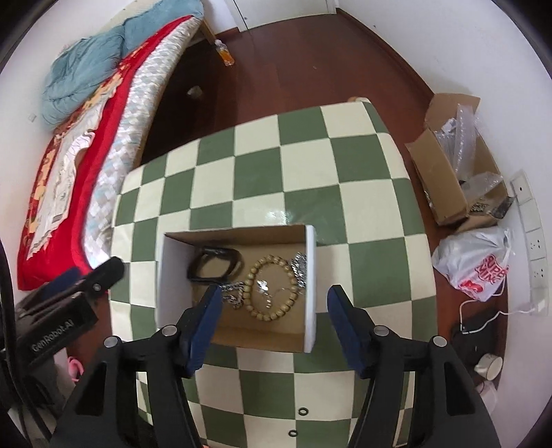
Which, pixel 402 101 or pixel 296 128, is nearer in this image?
pixel 296 128

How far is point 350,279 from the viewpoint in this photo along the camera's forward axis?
0.790 ft

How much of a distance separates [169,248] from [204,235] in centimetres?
5.5

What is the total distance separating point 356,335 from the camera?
0.218 feet

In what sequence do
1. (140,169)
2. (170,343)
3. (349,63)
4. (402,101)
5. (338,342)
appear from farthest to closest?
1. (349,63)
2. (402,101)
3. (140,169)
4. (338,342)
5. (170,343)

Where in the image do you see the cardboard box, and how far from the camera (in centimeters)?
(238, 234), 23.5 centimeters

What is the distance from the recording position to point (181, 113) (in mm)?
1099

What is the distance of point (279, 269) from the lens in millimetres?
265

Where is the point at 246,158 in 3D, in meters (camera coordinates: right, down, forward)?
(-0.044, -0.120, 0.320)

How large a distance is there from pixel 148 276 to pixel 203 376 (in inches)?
7.61

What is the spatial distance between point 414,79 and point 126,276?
4.690 feet

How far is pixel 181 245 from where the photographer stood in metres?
0.269

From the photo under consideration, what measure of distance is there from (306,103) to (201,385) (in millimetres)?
1094

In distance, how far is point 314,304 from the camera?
0.196 meters

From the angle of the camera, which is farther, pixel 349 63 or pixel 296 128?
pixel 349 63

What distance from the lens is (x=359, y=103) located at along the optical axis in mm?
294

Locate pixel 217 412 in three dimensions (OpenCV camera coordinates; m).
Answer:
(-0.089, 0.278, 0.235)

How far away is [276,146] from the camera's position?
31.1 cm

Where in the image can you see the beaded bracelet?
(273, 288)
